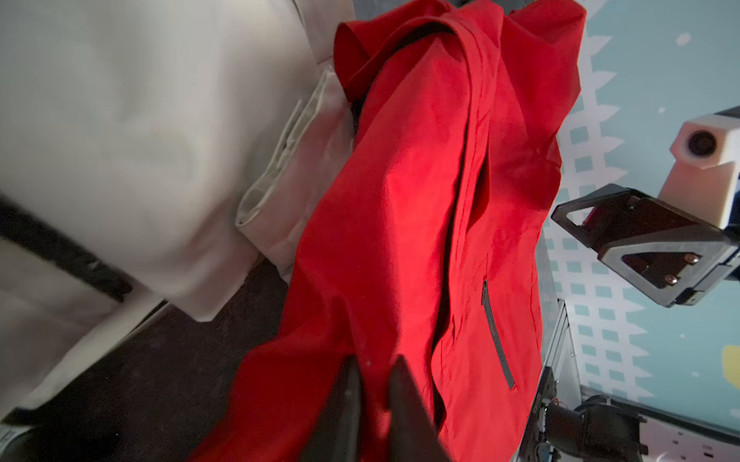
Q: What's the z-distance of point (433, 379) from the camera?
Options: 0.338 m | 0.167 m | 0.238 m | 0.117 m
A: 0.167 m
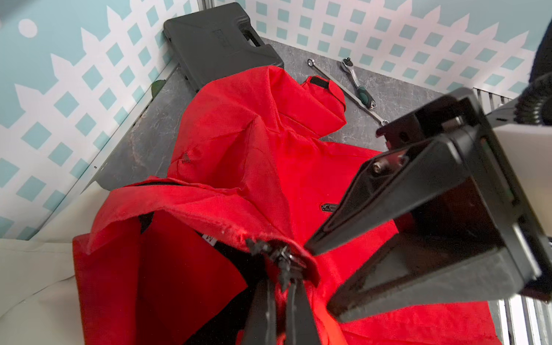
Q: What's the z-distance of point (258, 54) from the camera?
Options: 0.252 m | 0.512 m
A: 0.512 m
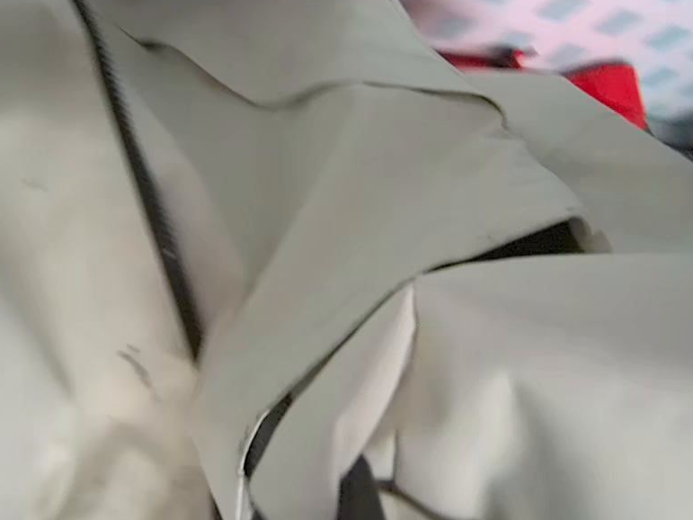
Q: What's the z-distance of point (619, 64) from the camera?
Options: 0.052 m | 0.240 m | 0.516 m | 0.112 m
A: 0.516 m
